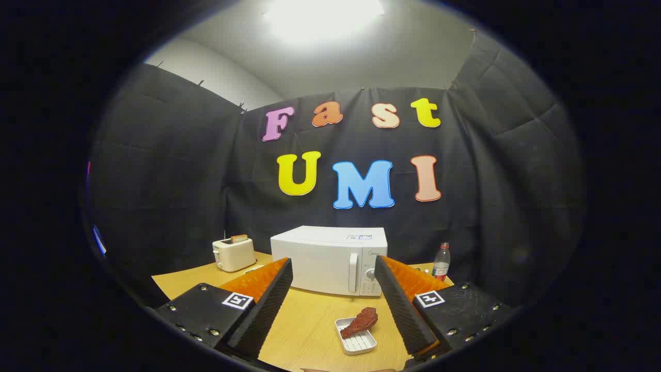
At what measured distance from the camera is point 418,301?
0.064 metres

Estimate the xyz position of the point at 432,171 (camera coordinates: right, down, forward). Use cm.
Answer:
(55.2, -14.1, 85.1)

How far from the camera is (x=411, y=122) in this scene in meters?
0.923

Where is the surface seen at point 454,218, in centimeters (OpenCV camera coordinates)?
(66.7, 16.4, 77.3)

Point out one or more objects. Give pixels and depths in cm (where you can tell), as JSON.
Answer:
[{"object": "white microwave", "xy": [330, 258], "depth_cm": 48.3}, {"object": "white ribbed tray", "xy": [355, 337]}, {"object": "cream toaster", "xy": [233, 253], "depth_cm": 63.2}, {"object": "yellowish wood-grain counter", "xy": [310, 321]}, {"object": "clear bottle", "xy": [441, 262]}]

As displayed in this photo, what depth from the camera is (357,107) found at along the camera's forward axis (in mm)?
1023

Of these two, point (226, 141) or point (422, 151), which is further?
point (226, 141)

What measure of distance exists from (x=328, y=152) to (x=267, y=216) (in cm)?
61.2

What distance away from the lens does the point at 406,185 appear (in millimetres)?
875

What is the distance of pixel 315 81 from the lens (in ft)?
6.756

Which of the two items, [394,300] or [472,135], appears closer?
[394,300]

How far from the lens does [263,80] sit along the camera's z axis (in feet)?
6.199

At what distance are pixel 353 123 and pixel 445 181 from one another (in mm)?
701

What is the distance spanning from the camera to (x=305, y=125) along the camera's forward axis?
1.089 meters

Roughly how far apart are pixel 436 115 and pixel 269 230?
1416mm

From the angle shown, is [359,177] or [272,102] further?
[272,102]

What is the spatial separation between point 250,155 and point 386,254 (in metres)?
1.175

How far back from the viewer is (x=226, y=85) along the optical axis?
51.53 inches
